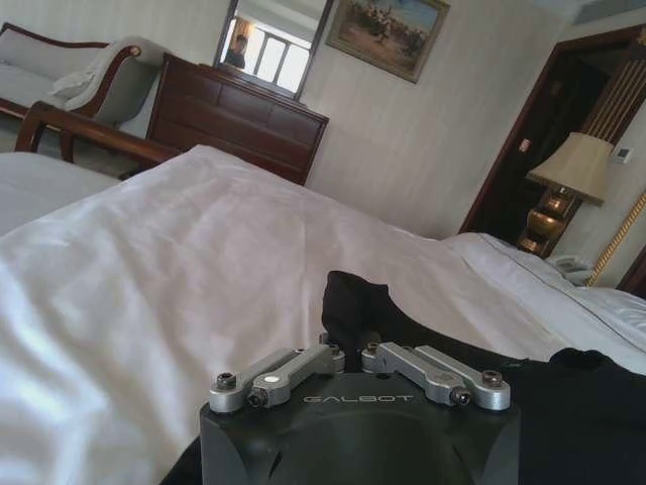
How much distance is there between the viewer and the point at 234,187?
1.07m

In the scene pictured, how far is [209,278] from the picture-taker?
578 mm

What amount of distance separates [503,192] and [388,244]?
8.926 feet

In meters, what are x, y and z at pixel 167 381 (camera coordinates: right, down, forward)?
(-0.144, 0.122, 0.364)

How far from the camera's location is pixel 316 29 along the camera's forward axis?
3.01m

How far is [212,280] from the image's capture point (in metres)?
0.57

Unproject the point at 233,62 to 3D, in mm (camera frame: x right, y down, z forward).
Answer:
(-696, -1423, 3034)

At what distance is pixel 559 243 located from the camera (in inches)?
98.83

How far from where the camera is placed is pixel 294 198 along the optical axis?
3.975 ft

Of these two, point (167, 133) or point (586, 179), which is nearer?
point (586, 179)

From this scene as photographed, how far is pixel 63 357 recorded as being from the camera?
33.5 cm

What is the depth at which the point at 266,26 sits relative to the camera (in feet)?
9.76

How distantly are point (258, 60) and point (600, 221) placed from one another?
2578 millimetres

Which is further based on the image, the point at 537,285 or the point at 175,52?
the point at 175,52

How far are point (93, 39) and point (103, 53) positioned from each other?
709 millimetres

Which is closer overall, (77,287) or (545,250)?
(77,287)

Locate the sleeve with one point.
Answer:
[348,354]

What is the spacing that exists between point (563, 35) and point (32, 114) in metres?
3.64
